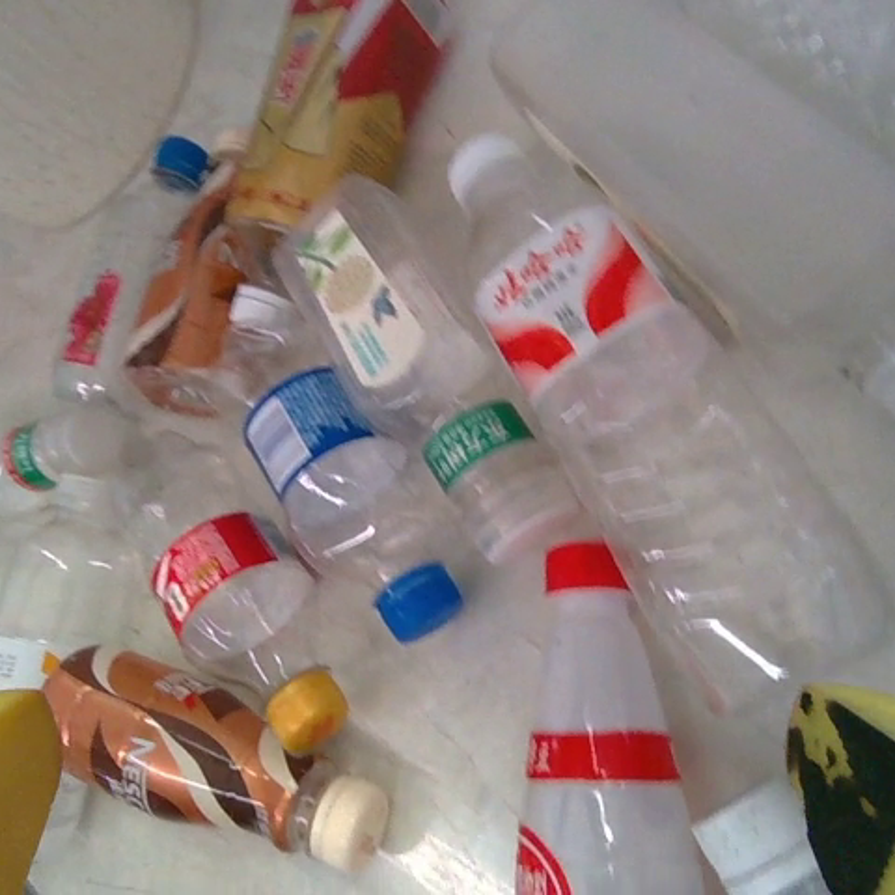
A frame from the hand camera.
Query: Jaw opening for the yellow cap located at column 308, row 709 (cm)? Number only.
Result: 2.9
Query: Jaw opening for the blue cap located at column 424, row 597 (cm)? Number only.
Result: 3.0
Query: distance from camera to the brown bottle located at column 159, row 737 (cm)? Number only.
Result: 29.7
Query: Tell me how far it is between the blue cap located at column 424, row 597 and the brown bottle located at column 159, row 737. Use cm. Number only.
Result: 12.7
